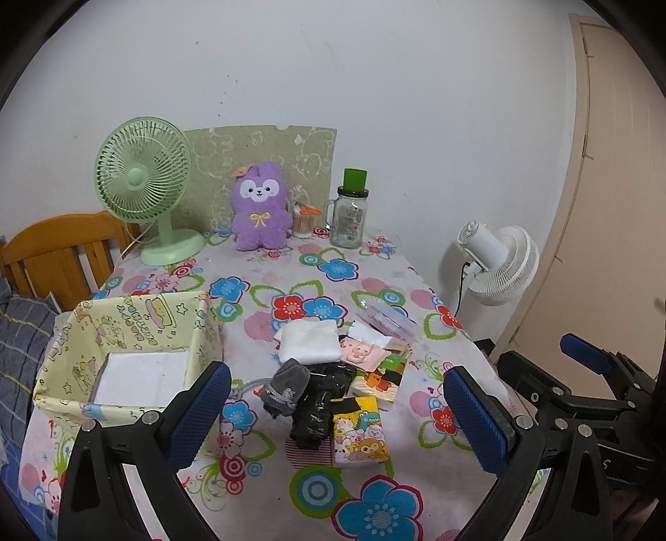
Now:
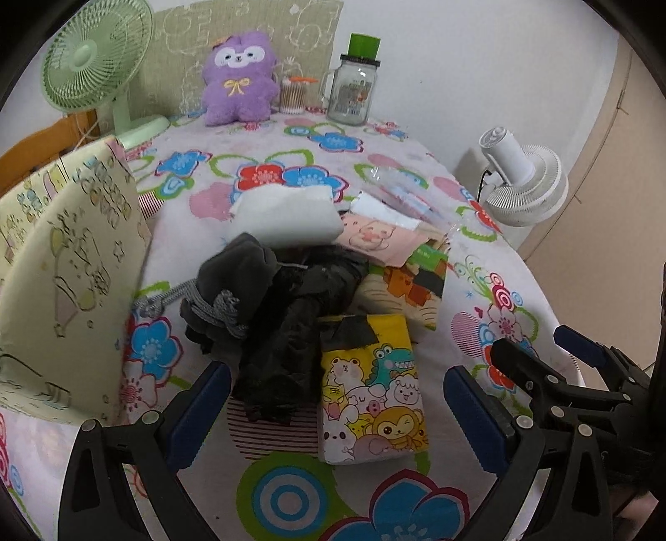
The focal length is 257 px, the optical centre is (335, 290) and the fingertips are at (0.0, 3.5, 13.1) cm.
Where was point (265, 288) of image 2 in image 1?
[305, 386]
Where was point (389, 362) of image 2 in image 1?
[366, 418]
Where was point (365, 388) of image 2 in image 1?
[354, 430]
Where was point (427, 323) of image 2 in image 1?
[388, 399]
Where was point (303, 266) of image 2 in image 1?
[323, 374]
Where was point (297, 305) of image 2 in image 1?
[321, 394]
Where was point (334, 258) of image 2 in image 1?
[338, 369]
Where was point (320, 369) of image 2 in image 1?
[332, 422]
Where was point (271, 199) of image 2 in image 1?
[301, 332]
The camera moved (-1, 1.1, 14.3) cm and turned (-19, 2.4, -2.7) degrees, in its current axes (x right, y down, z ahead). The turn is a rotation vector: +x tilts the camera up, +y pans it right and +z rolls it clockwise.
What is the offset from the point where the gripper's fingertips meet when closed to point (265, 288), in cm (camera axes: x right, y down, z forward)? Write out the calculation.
Match in image 1: (305, 386)
Lens distortion: small
With the camera's turn undone = (305, 386) rotated by (19, -2.4, 2.7) degrees = (294, 295)
Parallax in x = 294 − 265 = 29 px
Pixels from centre = 294 − 335 = -41 px
Depth = (focal length × move right − pixels from centre × move ahead) ÷ parallax = (257 × (-1) − (-41) × 14.3) ÷ 29 = (-257 − (-586.3)) ÷ 29 = 329.3 ÷ 29 = 11.4 cm
Right of the camera = (x − centre x) × depth ÷ focal length = (265 − 335) × 11.4 ÷ 257 = -3.1 cm
Down from the camera = (y − centre y) × depth ÷ focal length = (288 − 290) × 11.4 ÷ 257 = -0.1 cm
From the fingertips = (right, down, depth) − fingertips = (-3.1, -0.1, 11.4) − (0.0, 3.5, 13.1) = (-3.1, -3.6, -1.7) cm
Between the fingers? no
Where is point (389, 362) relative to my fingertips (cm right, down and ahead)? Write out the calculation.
Match in image 1: (366, 418)
Lens distortion: small
With the camera's turn undone = (366, 418) rotated by (19, -2.4, 2.7) degrees = (349, 324)
Parallax in x = 349 − 389 = -40 px
Pixels from centre = 349 − 335 = 14 px
Depth = (focal length × move right − pixels from centre × move ahead) ÷ parallax = (257 × (-1) − 14 × 14.3) ÷ (-40) = (-257 − 200.2) ÷ (-40) = -457.2 ÷ (-40) = 11.4 cm
Right of the camera = (x − centre x) × depth ÷ focal length = (389 − 335) × 11.4 ÷ 257 = 2.4 cm
Down from the camera = (y − centre y) × depth ÷ focal length = (362 − 290) × 11.4 ÷ 257 = 3.2 cm
From the fingertips = (right, down, depth) − fingertips = (2.4, 3.2, 11.4) − (0.0, 3.5, 13.1) = (2.4, -0.3, -1.7) cm
Between the fingers? maybe
